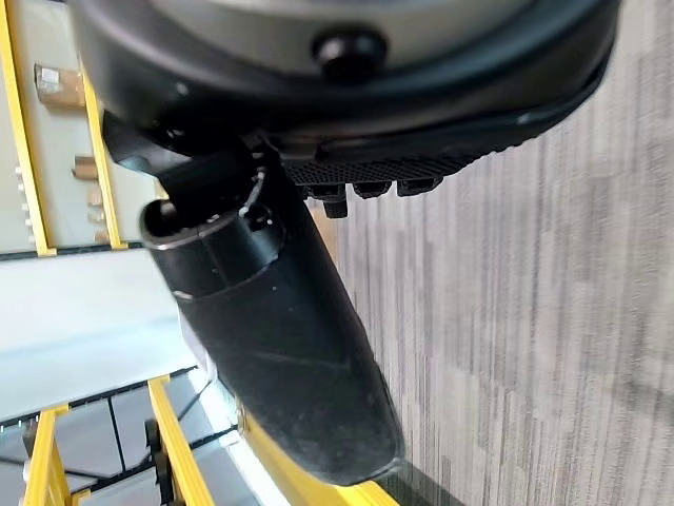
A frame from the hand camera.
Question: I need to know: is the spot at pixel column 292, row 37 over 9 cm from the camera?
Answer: no

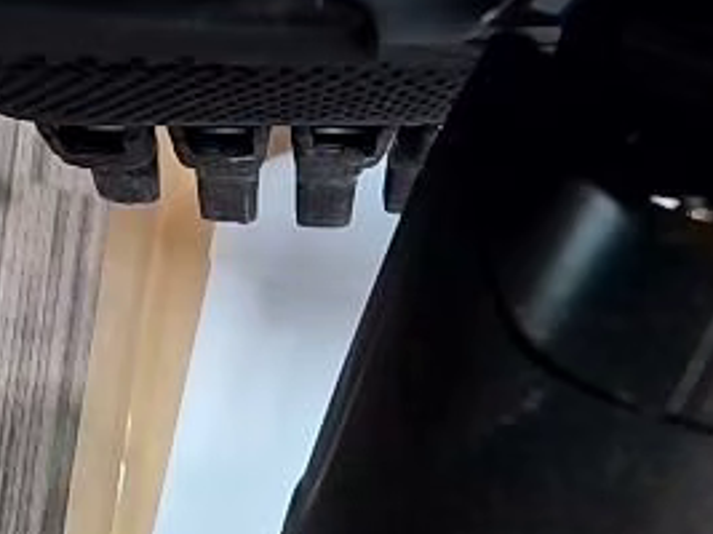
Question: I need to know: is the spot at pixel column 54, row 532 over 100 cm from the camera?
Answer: no

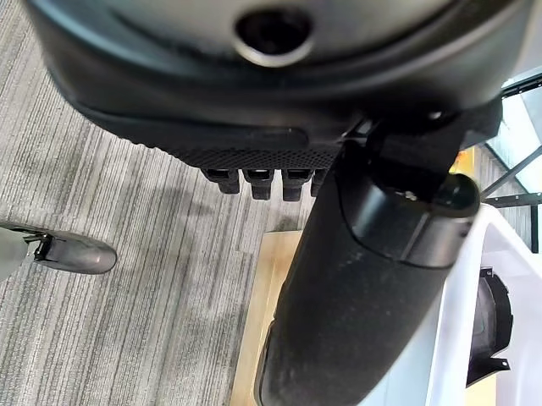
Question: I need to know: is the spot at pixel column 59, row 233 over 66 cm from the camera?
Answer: no

